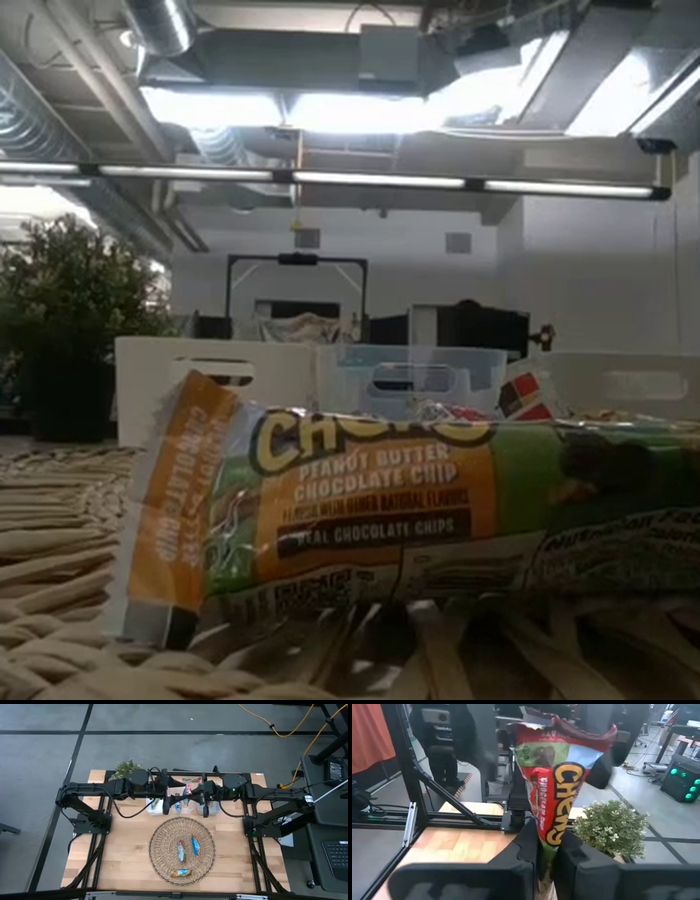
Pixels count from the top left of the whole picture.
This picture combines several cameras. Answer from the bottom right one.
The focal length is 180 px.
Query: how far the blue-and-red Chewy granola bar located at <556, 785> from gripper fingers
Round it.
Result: ~5 cm
